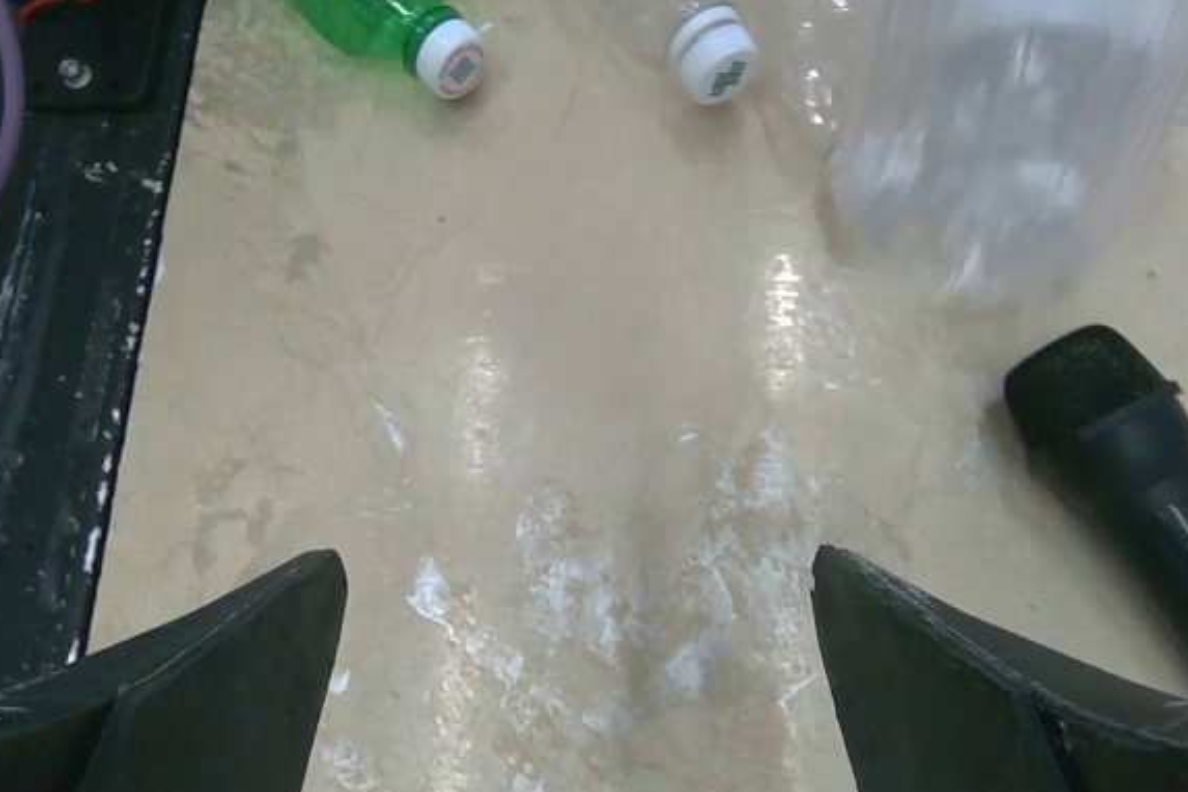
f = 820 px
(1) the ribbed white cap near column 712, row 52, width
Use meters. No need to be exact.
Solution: 0.03 m
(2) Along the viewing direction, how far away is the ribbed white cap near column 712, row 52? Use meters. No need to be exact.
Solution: 0.31 m
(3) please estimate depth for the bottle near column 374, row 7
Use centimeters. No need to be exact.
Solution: 34 cm
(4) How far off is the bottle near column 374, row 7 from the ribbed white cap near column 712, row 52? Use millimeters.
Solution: 145 mm
